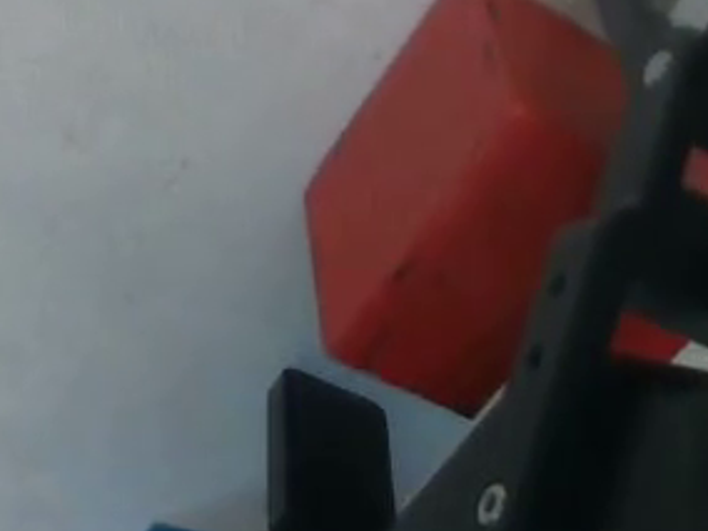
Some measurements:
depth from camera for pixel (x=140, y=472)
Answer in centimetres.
30.2cm
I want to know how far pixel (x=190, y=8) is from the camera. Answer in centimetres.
24.8cm
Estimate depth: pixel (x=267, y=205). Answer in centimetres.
27.0cm
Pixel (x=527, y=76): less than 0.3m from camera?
yes
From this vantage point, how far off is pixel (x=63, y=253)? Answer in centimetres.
27.1cm
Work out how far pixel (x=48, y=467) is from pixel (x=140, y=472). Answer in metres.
0.019m
